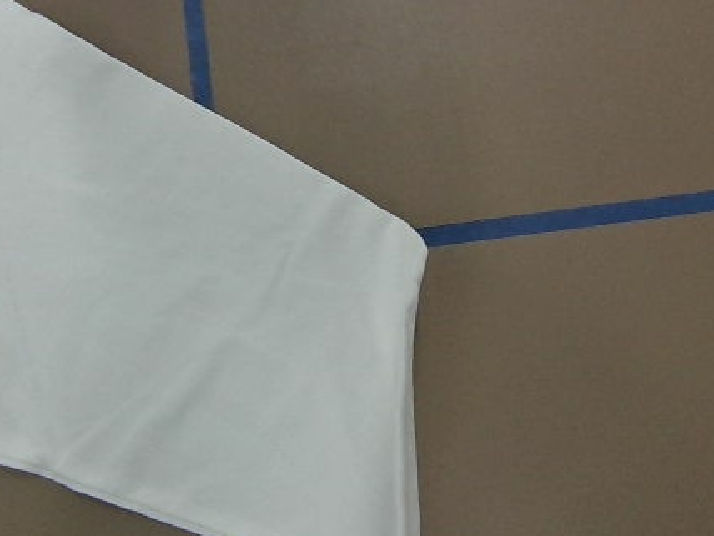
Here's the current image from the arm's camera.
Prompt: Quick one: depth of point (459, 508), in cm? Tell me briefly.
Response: About 36.9 cm from the camera.

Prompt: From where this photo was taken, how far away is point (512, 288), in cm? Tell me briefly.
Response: Roughly 37.4 cm.

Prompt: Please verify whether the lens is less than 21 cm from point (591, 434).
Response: Nope.

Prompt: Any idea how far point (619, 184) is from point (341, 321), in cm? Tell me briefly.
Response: 14.9 cm or so.

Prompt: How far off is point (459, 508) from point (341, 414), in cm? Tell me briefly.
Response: Roughly 7.0 cm.

